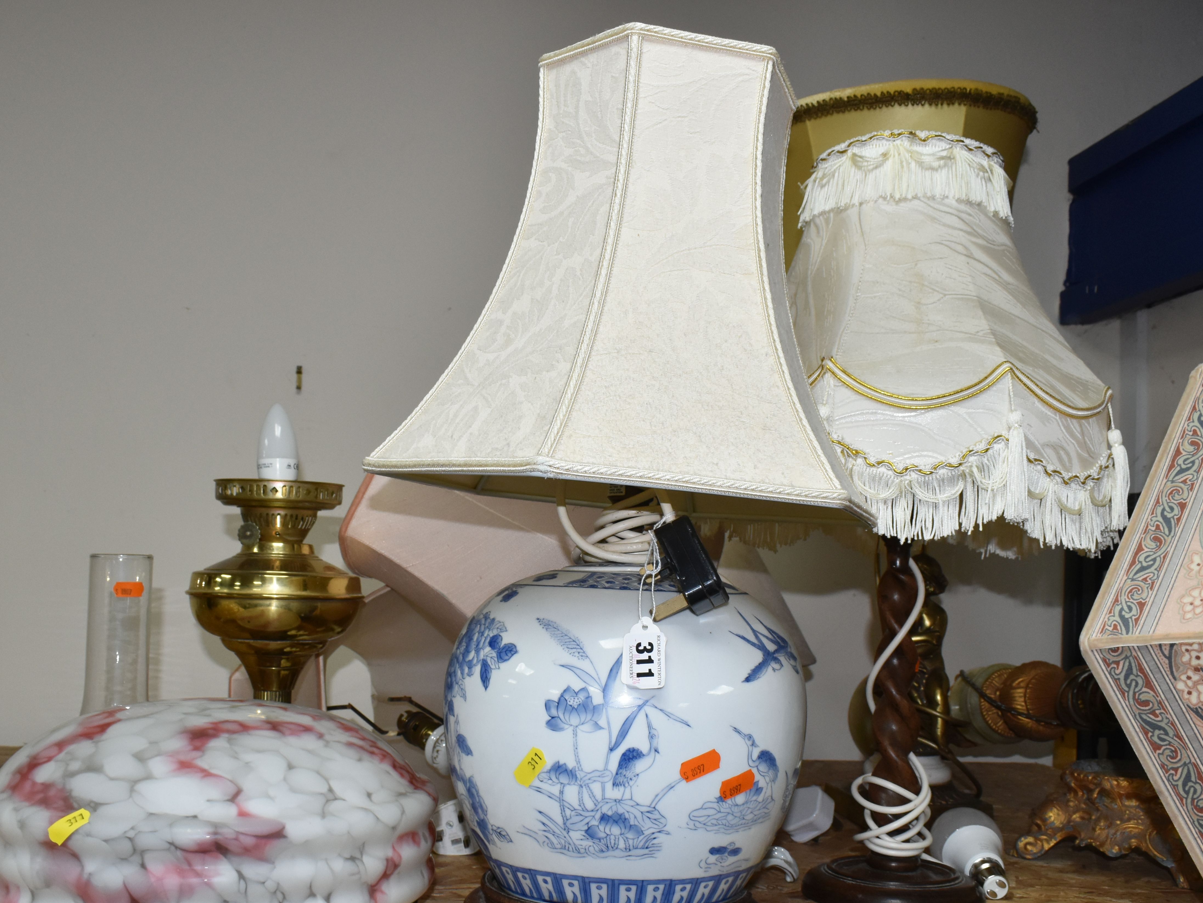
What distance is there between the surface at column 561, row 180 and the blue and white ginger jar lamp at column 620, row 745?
39.5 cm
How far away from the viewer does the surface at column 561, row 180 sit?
96.5 cm
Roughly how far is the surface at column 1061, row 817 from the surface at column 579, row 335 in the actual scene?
70.2 cm
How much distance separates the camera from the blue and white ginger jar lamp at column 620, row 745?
88.5 cm
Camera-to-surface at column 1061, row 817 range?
126.6 cm
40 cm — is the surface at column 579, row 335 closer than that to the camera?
No
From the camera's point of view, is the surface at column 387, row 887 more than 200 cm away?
No
